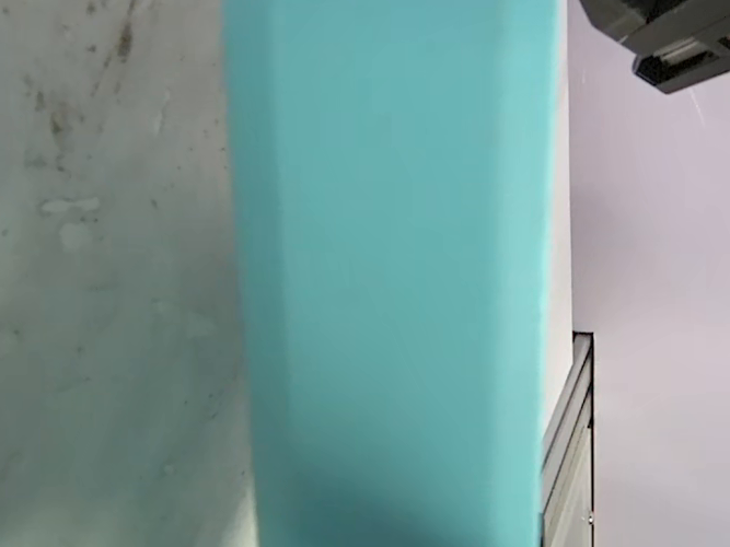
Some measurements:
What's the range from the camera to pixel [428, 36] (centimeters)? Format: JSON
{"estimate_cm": 6.4}
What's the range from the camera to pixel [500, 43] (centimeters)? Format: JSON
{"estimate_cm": 6.4}
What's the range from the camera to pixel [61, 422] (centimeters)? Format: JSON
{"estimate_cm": 12.1}
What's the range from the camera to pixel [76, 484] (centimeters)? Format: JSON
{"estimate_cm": 12.5}
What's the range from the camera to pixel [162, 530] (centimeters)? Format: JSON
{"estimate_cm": 14.5}
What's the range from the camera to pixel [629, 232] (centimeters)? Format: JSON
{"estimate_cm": 57.3}
